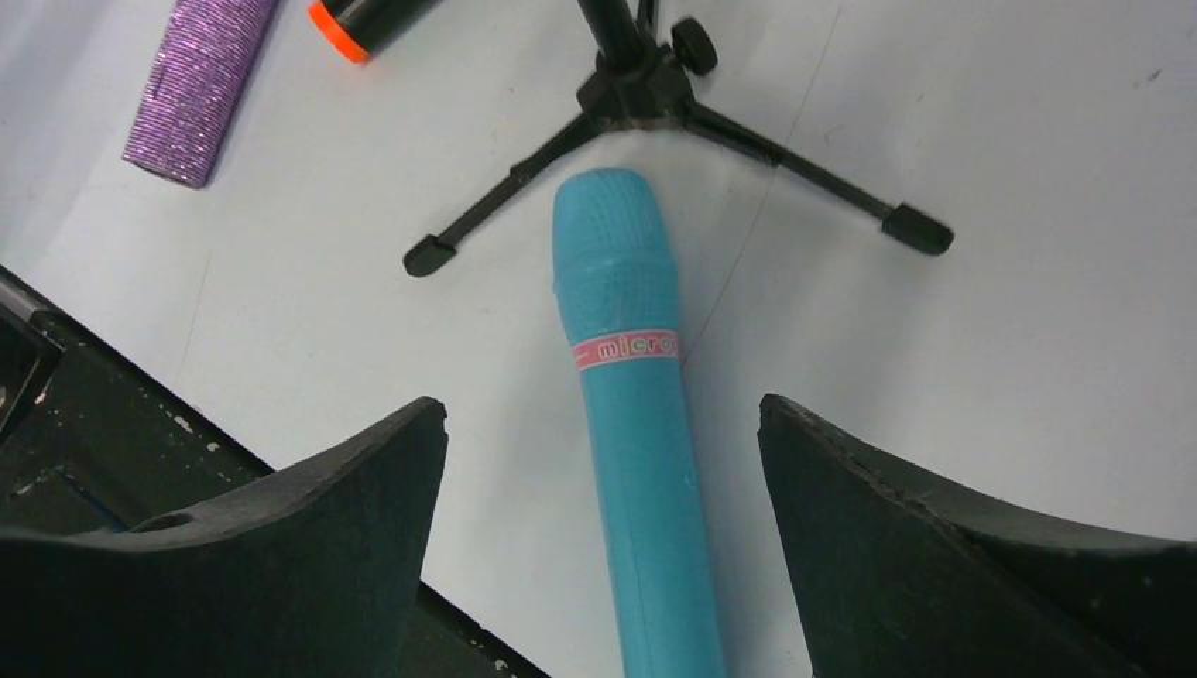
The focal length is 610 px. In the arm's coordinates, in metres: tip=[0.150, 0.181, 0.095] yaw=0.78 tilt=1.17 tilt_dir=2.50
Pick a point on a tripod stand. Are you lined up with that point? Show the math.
Tripod stand: pixel (637, 92)
Spot straight below the gripper: (657, 433)
Offset right in the image ≈ -0.001 m
Offset up in the image ≈ 0.121 m
Image right, in the arm's axes = (cos(yaw), sin(yaw)) = (cos(0.78), sin(0.78)) = (0.711, 0.703)
Image up, in the arm's axes = (-sin(yaw), cos(yaw)) = (-0.703, 0.711)
Move = offset right · image right + offset up · image up = -0.001 · (0.711, 0.703) + 0.121 · (-0.703, 0.711) = (-0.086, 0.085) m
Target = tip + move = (0.150, 0.181) + (-0.086, 0.085) = (0.064, 0.266) m
Length of the move = √((-0.086)² + 0.085²) = 0.121 m
Lined up (within 0.02 m)? 0.121 ≥ 0.02, so no
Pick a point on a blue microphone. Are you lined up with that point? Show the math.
Blue microphone: pixel (613, 257)
Spot straight below the gripper: (657, 433)
Offset right in the image ≈ -0.010 m
Offset up in the image ≈ 0.057 m
Image right, in the arm's axes = (cos(yaw), sin(yaw)) = (cos(0.78), sin(0.78)) = (0.711, 0.703)
Image up, in the arm's axes = (-sin(yaw), cos(yaw)) = (-0.703, 0.711)
Move = offset right · image right + offset up · image up = -0.010 · (0.711, 0.703) + 0.057 · (-0.703, 0.711) = (-0.047, 0.033) m
Target = tip + move = (0.150, 0.181) + (-0.047, 0.033) = (0.103, 0.214) m
Length of the move = √((-0.047)² + 0.033²) = 0.057 m
Lined up (within 0.02 m)? 0.057 ≥ 0.02, so no
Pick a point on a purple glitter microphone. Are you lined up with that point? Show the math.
Purple glitter microphone: pixel (213, 36)
Spot straight below the gripper: (657, 433)
Offset right in the image ≈ -0.230 m
Offset up in the image ≈ 0.212 m
Image right, in the arm's axes = (cos(yaw), sin(yaw)) = (cos(0.78), sin(0.78)) = (0.711, 0.703)
Image up, in the arm's axes = (-sin(yaw), cos(yaw)) = (-0.703, 0.711)
Move = offset right · image right + offset up · image up = -0.230 · (0.711, 0.703) + 0.212 · (-0.703, 0.711) = (-0.313, -0.011) m
Target = tip + move = (0.150, 0.181) + (-0.313, -0.011) = (-0.163, 0.170) m
Length of the move = √((-0.313)² + (-0.011)²) = 0.313 m
Lined up (within 0.02 m)? 0.313 ≥ 0.02, so no
